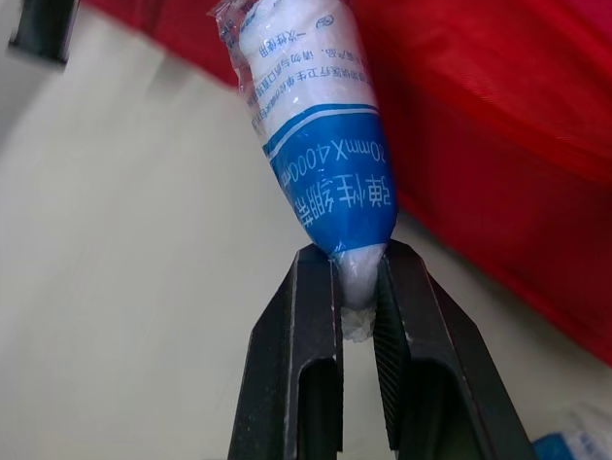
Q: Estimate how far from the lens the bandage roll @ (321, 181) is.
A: about 3.1 in
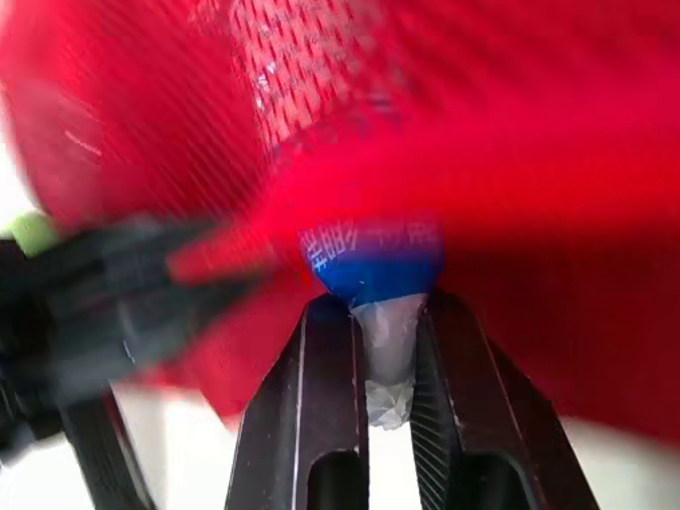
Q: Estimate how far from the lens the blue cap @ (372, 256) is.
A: about 3.0 in
